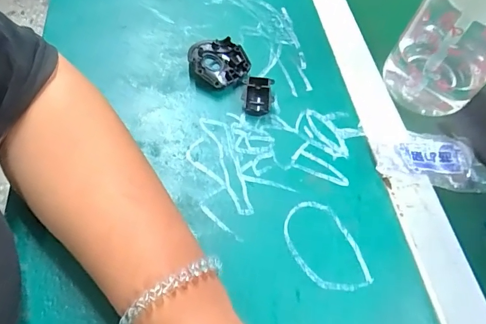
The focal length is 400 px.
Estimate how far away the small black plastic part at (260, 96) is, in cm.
36.5
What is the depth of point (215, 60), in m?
0.38
